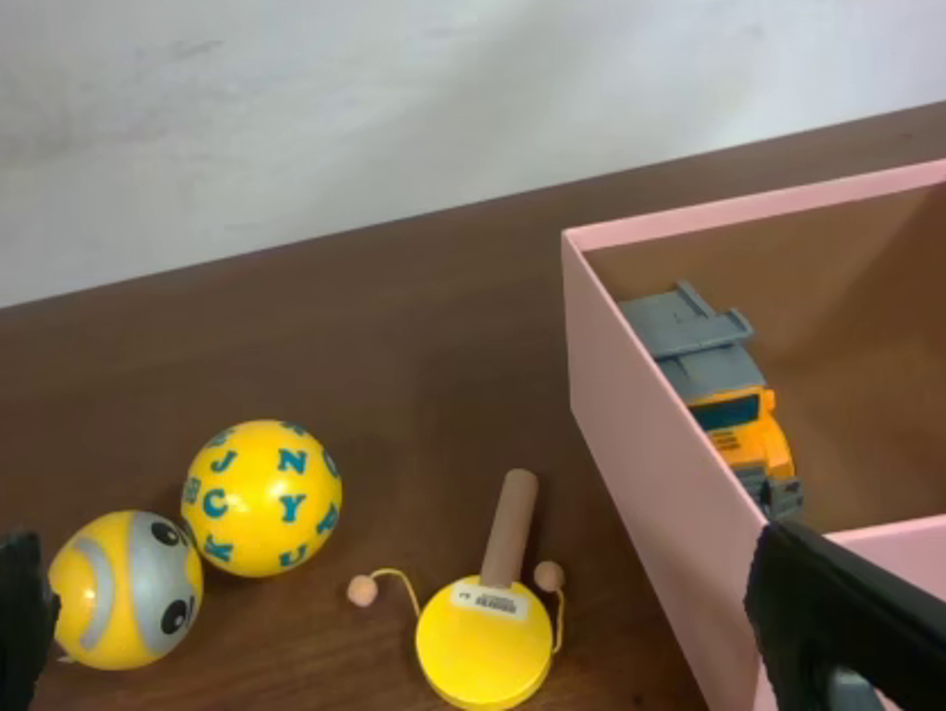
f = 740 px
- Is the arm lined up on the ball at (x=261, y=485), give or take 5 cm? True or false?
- False.
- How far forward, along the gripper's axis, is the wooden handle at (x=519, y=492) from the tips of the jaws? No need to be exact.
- Approx. 18 cm.
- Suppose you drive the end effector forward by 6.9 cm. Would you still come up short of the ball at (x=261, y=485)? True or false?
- True.
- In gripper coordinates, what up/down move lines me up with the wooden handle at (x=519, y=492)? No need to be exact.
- Down by 14 cm.
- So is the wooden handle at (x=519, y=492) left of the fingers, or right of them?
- Right.
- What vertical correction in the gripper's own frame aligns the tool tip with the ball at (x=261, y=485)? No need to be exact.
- Down by 11 cm.
